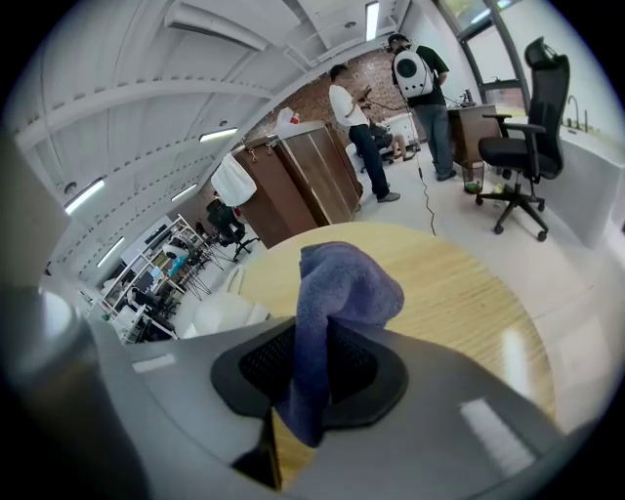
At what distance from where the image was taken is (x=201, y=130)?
2377 mm

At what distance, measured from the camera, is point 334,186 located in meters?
1.147

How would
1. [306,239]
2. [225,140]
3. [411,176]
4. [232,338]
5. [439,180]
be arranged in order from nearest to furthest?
[232,338]
[306,239]
[439,180]
[411,176]
[225,140]

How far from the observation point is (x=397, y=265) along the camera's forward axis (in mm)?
152

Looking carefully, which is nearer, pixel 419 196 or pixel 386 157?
pixel 419 196

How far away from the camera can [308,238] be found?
316 mm

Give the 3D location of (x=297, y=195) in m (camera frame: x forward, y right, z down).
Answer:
(0.868, -0.101, -0.289)

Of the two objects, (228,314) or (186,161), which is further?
(186,161)

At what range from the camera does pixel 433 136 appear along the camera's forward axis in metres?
1.087

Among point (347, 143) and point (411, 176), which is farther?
point (347, 143)

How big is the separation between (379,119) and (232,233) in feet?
12.617

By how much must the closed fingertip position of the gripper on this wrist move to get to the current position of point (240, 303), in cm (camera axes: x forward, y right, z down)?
(0.9, -5.7, 0.0)

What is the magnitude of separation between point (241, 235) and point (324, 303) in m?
2.826

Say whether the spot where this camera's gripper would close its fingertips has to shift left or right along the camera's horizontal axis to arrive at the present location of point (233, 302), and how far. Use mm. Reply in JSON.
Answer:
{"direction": "left", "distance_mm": 64}

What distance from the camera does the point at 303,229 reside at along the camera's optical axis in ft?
2.893

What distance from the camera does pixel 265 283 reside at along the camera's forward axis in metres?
0.272

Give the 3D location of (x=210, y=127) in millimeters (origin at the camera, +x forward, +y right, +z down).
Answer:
(2514, -2466, -2763)

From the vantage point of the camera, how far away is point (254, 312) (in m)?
0.112

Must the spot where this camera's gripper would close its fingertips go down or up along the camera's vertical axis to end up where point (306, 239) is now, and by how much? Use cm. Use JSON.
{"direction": "up", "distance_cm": 6.1}

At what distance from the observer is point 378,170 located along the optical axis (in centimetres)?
139.7

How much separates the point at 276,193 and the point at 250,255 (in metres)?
2.061

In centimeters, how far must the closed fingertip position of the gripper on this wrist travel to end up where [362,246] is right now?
13.5

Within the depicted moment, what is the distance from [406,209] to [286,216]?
3.818 ft

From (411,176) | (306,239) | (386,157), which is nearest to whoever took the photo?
(306,239)

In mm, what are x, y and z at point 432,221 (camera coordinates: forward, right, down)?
(997, 958, -178)

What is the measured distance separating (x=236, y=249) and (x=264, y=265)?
288.8cm

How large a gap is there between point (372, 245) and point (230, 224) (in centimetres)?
273.2
